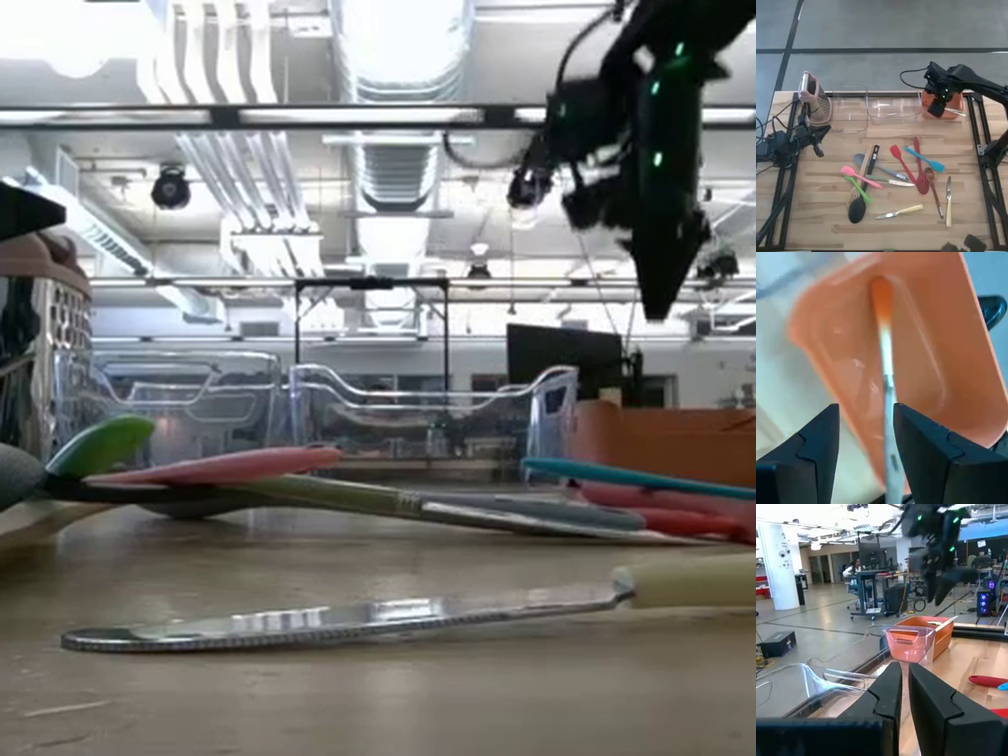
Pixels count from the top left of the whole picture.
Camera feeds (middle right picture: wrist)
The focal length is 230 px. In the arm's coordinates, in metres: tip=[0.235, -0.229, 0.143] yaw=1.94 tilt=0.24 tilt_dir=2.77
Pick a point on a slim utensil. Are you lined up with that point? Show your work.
Slim utensil: at (885, 357)
Where the gripper would land: (836, 369)
Error right in the image: about 0.043 m
Error up in the image: about 0.017 m
Image right, in the arm's axes = (cos(yaw), sin(yaw)) = (cos(1.94), sin(1.94)) = (-0.361, 0.933)
Image up, in the arm's axes = (-sin(yaw), cos(yaw)) = (-0.933, -0.361)
Move = error right * image right + error up * image up = 0.043 * (-0.361, 0.933) + 0.017 * (-0.933, -0.361) = (-0.031, 0.034) m
Goal = tip + move = (0.235, -0.229) + (-0.031, 0.034) = (0.204, -0.195) m
Length of the move = sqrt((-0.031)^2 + 0.034^2) = 0.046 m
Lined up (within 0.02 m)? 0.046 >= 0.02, so no
